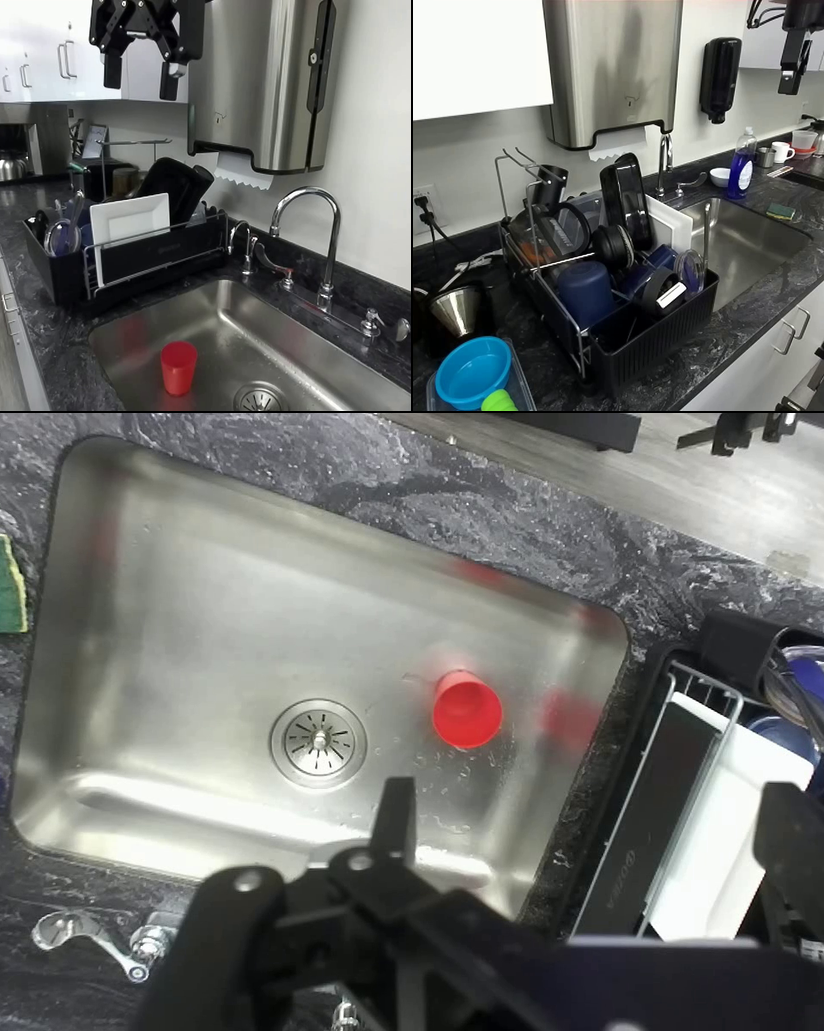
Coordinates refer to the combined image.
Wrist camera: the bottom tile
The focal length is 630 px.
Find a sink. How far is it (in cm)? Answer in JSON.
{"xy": [225, 610], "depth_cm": 68.5}
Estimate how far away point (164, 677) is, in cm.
70.2
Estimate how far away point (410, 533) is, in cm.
55.5
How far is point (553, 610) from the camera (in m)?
0.72
